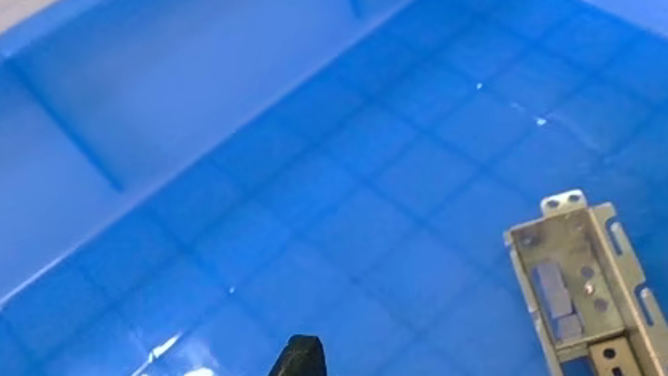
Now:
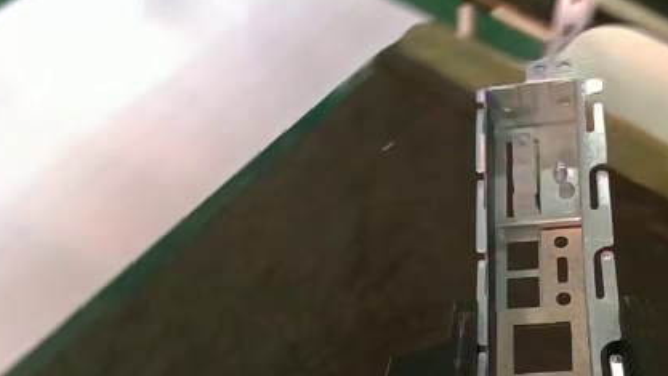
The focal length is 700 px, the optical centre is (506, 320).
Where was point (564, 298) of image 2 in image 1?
moved
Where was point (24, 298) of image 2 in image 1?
out of view
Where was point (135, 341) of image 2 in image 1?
out of view
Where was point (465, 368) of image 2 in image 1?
on the gripper
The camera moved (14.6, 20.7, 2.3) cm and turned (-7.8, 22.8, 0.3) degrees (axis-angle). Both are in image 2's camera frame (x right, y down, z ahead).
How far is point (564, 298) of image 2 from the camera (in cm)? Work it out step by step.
In image 1: it moved, so can't triangulate
Estimated depth: about 16.4 cm
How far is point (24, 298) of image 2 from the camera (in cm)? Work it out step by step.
In image 1: out of view, so can't triangulate
Estimated depth: about 39.4 cm
